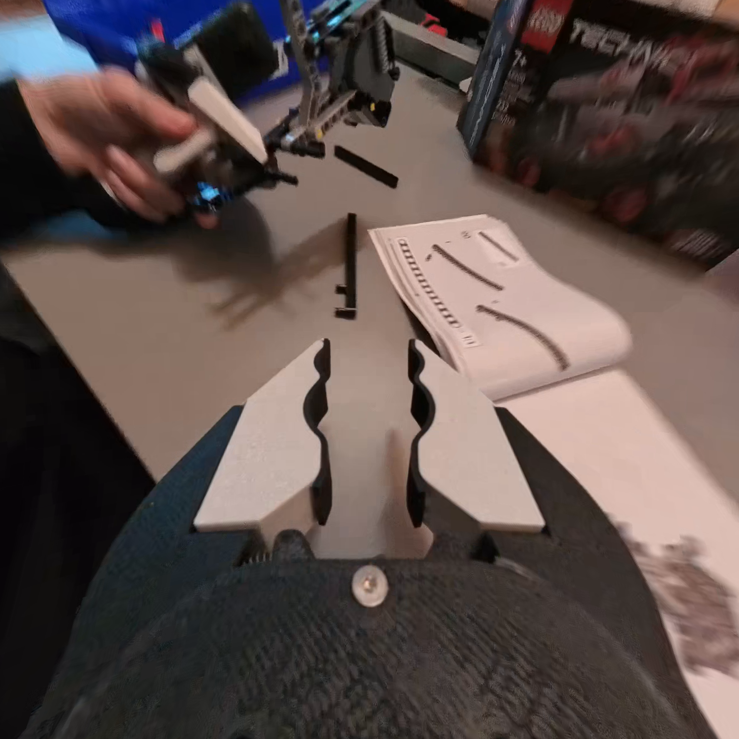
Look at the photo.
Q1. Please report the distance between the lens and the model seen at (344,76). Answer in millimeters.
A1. Around 193 millimeters.

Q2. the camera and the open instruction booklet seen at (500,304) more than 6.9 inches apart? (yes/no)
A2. Yes.

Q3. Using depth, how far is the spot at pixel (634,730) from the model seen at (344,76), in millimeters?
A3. They're about 278 millimeters apart.

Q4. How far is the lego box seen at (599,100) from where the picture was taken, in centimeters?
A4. That's 26.6 centimeters.

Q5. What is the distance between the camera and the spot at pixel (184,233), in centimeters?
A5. Estimated at 26.4 centimeters.

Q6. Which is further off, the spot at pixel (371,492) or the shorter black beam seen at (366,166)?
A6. My answer is the shorter black beam seen at (366,166).

